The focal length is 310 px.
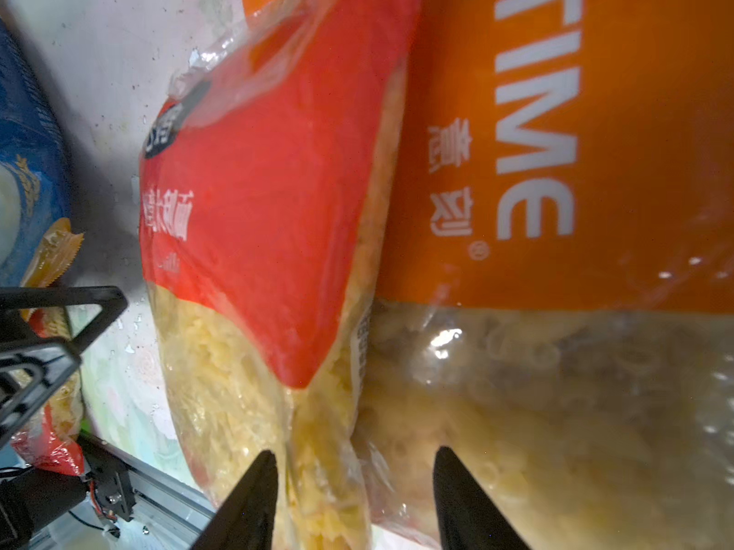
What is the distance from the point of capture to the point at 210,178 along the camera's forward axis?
100 millimetres

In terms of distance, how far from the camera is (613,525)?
8.8cm

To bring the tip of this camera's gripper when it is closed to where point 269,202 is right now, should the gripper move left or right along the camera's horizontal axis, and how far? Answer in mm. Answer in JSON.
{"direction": "left", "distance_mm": 22}

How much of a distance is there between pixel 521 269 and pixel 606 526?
0.237 ft

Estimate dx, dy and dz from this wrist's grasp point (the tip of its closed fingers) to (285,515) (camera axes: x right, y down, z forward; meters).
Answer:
(-0.020, 0.018, 0.003)

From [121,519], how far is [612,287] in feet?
1.739

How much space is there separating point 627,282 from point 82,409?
19.67 inches

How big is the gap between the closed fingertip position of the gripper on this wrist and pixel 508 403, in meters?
0.052

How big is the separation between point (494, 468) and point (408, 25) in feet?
0.400

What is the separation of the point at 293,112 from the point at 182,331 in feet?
0.306

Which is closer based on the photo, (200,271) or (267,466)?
(267,466)

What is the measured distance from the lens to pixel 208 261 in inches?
3.94

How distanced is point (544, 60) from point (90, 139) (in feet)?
1.003

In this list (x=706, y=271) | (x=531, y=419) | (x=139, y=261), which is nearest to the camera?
(x=706, y=271)

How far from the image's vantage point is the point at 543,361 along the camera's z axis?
0.298ft

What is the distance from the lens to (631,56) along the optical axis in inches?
2.76

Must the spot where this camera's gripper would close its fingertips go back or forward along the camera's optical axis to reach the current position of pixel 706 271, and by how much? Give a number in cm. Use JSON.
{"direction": "back", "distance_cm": 2.0}

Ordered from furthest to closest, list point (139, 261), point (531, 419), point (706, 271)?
point (139, 261) > point (531, 419) > point (706, 271)

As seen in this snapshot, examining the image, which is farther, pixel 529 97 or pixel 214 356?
pixel 214 356

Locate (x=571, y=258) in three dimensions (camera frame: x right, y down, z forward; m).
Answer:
(0.052, -0.004, 0.082)

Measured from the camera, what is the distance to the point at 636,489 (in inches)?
3.34

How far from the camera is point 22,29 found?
0.245m

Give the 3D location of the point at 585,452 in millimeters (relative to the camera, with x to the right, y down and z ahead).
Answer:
(62, 47, 90)

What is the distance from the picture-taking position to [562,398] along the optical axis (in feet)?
0.296

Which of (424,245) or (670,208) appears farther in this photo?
(424,245)

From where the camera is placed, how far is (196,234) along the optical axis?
0.103 metres

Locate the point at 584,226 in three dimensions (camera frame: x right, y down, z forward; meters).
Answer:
(0.053, -0.011, 0.079)
